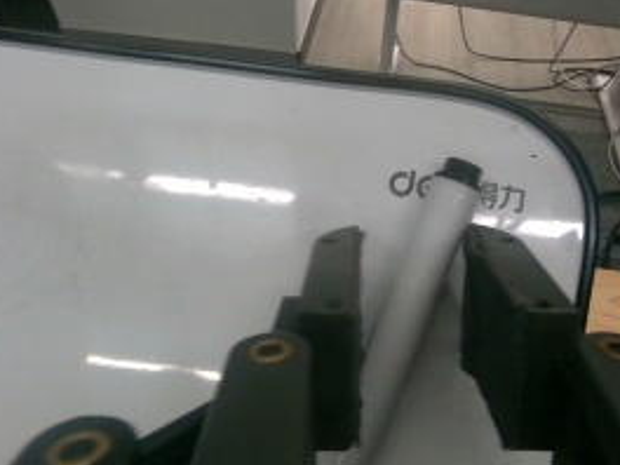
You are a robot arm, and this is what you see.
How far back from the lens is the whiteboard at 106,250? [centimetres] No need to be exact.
12cm

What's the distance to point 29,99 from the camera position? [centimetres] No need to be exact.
12cm

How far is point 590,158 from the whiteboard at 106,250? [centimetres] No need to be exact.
161cm

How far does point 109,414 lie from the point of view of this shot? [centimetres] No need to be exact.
12cm

